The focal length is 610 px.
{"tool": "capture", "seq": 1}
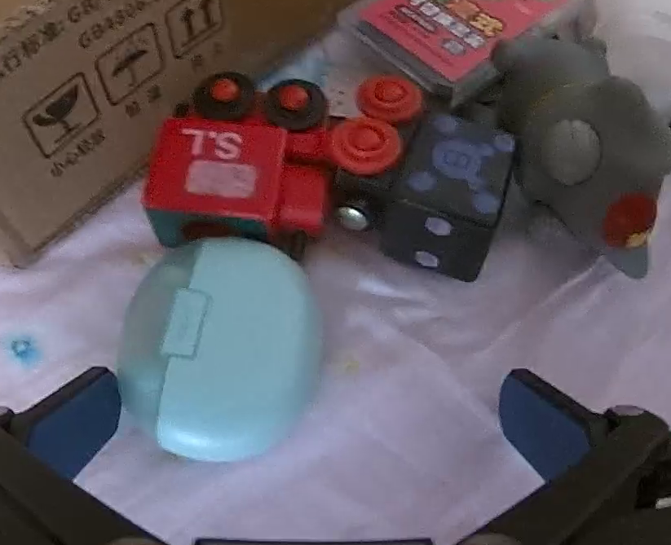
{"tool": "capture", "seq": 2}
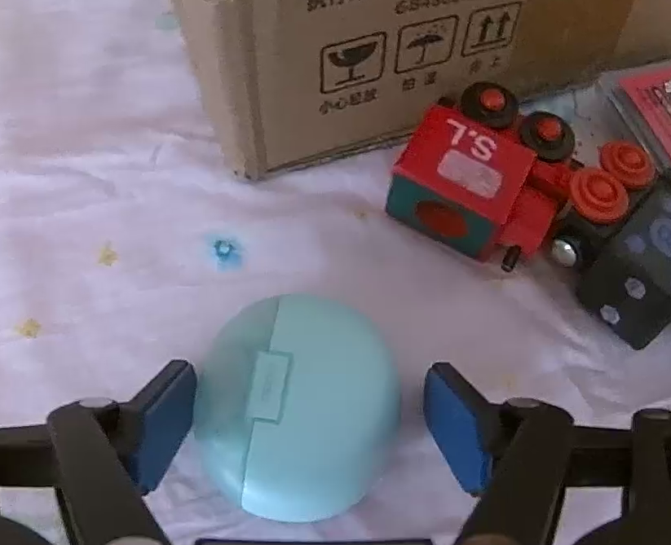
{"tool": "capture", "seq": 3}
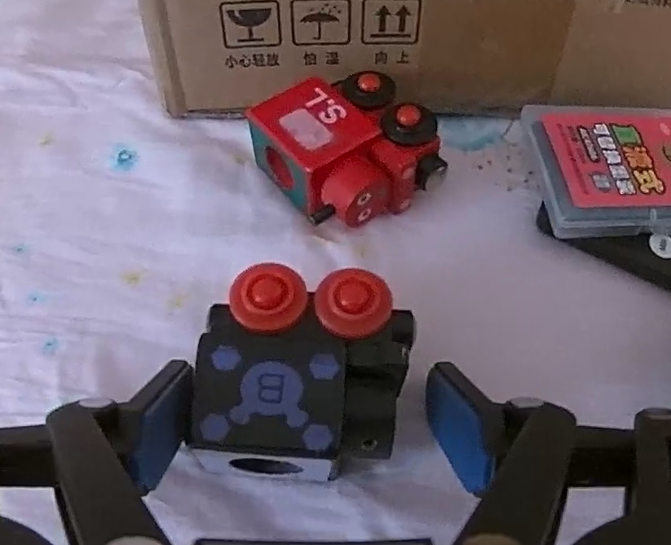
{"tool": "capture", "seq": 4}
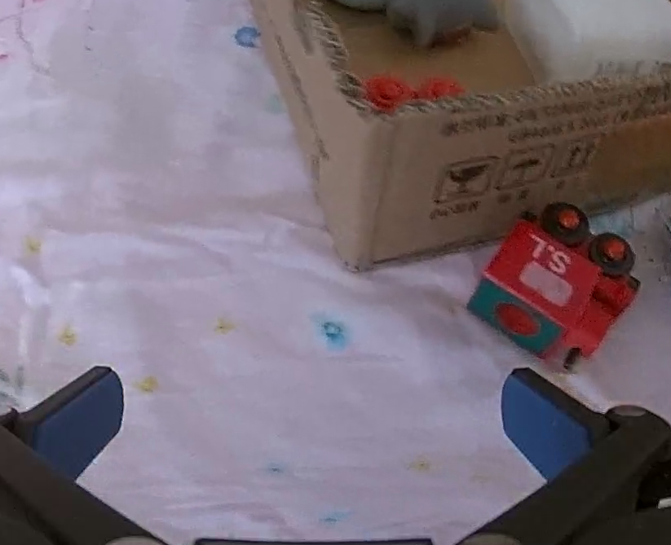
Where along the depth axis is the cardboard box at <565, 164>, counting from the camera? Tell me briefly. It's about 0.206 metres away.
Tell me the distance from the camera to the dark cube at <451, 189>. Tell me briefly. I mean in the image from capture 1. That's 0.150 metres.
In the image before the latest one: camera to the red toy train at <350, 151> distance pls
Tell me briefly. 0.180 metres.
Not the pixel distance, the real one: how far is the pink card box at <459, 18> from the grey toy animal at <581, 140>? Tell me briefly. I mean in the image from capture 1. Around 0.082 metres.
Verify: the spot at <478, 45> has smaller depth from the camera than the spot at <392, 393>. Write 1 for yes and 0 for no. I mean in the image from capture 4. 0
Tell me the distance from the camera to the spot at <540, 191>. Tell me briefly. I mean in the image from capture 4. I'd say 0.214 metres.
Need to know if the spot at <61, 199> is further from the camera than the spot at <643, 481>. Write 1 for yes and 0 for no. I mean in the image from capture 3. 1
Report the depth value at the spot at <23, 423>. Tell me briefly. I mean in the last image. About 0.099 metres from the camera.
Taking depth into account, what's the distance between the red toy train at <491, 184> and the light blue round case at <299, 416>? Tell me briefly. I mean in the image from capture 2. approx 0.084 metres
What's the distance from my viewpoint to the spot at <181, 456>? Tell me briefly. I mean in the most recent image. Somewhere near 0.177 metres.
